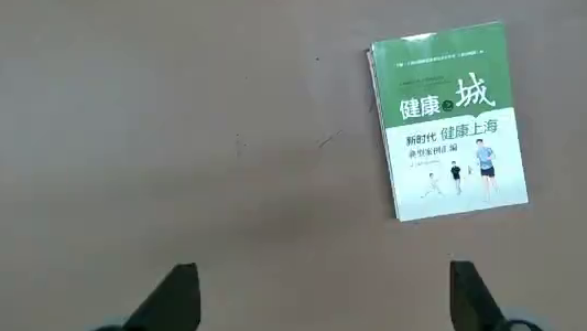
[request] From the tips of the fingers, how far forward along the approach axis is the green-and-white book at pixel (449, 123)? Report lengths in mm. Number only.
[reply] 408
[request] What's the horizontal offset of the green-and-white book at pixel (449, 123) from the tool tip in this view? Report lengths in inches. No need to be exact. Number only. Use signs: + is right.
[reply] 5
